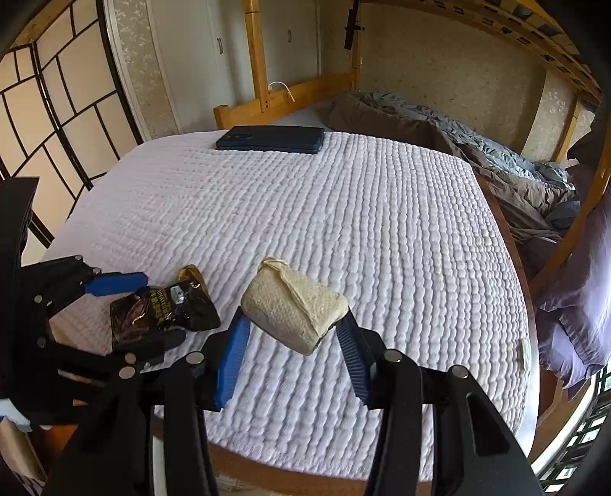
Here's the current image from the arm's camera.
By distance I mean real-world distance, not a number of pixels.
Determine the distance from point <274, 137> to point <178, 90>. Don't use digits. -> one hundred thirty-two centimetres
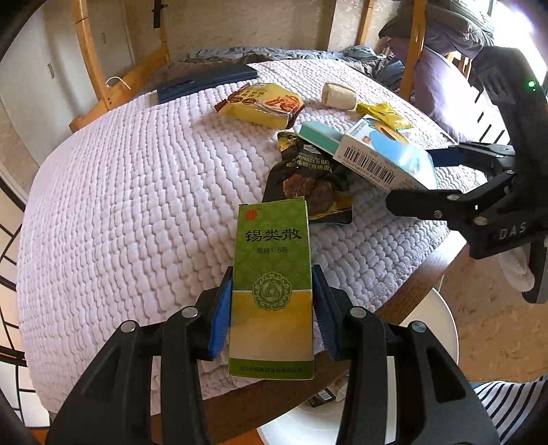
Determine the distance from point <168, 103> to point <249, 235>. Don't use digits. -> twenty-five centimetres
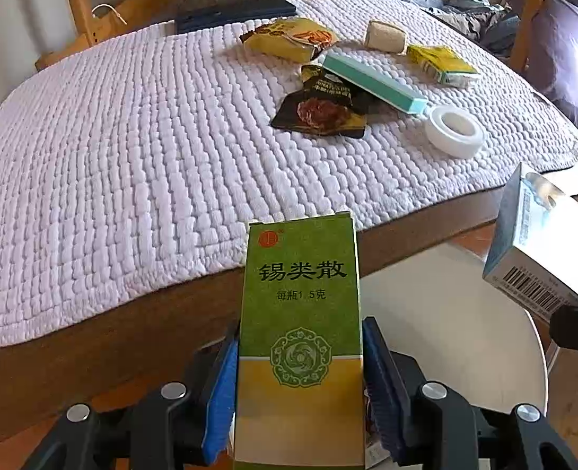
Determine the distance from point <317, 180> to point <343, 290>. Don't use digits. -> eleven centimetres
